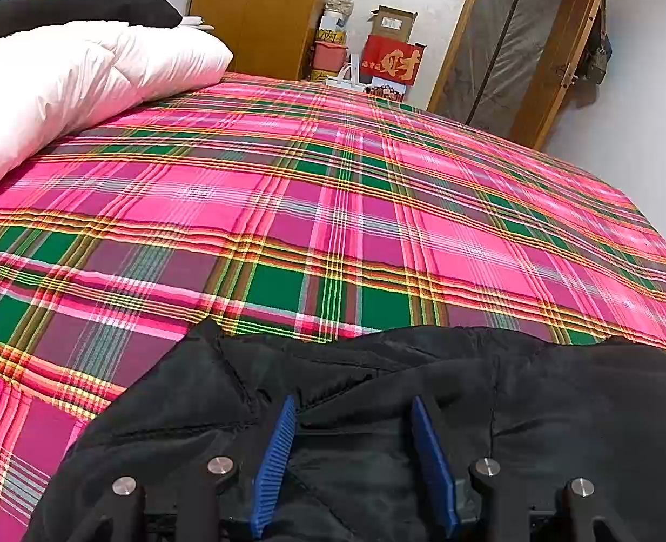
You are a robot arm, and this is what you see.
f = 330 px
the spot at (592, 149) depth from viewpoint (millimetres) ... 1559
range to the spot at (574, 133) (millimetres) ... 1765
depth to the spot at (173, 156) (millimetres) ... 357
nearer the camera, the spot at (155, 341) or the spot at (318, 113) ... spot at (155, 341)
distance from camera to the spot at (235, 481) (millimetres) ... 64
